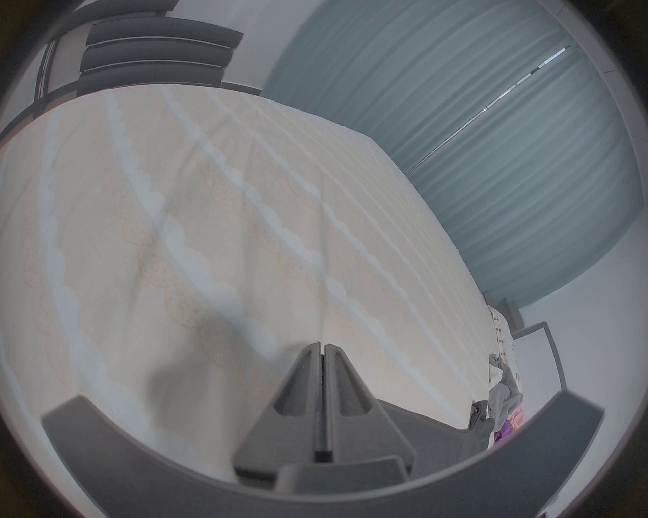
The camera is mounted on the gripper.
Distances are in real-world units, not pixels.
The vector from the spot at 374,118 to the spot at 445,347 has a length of 151.1 cm.
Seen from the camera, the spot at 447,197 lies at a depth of 111.9 cm.
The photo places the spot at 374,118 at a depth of 109.5 cm.
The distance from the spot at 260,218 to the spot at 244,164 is 7.2 cm.
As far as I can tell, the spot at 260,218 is 13.9 cm from the camera.
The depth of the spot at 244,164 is 15.8 cm.
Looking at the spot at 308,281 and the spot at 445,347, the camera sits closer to the spot at 308,281.
